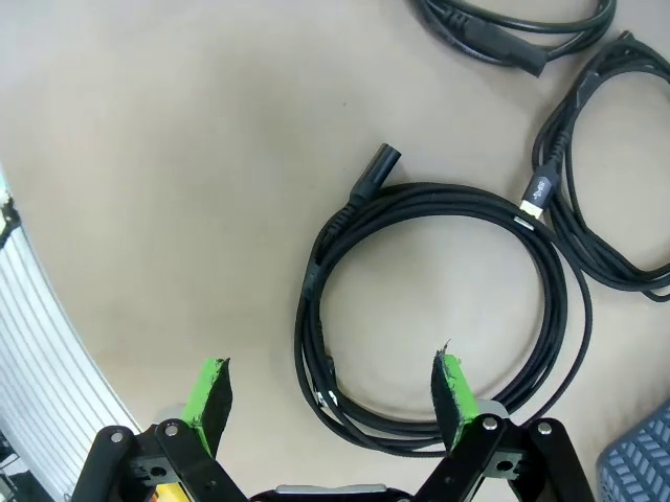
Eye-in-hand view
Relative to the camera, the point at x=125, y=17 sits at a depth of 19.6 centimeters.
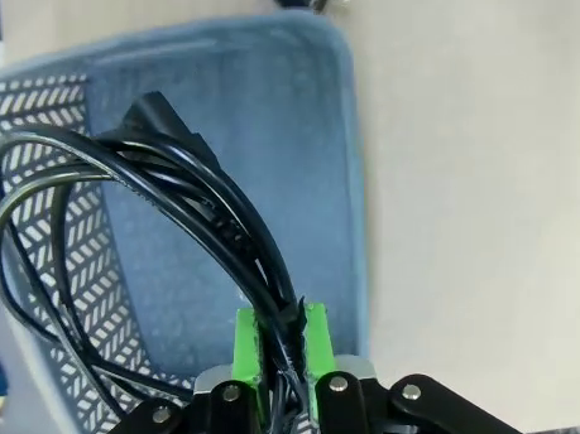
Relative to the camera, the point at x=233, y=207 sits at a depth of 13.0 centimeters.
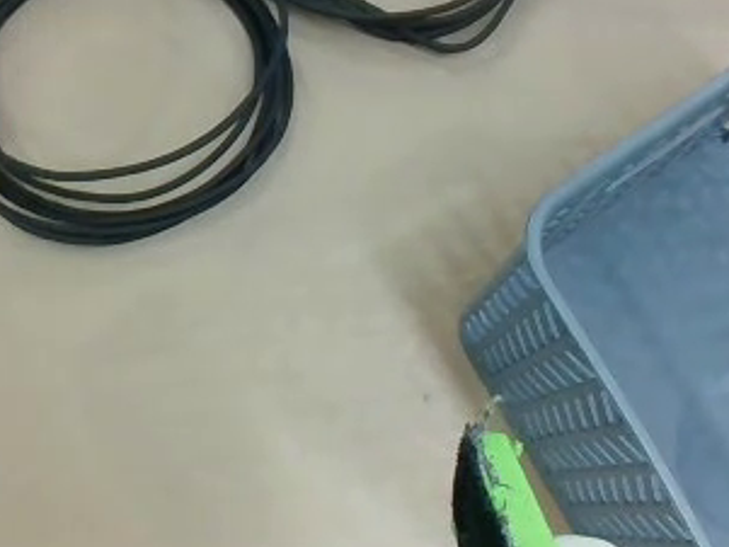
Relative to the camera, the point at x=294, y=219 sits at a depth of 40.9 centimeters.
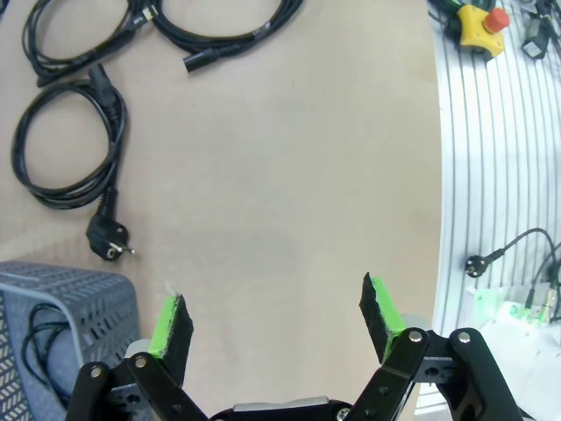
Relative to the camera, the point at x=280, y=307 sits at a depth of 29.6 centimeters.
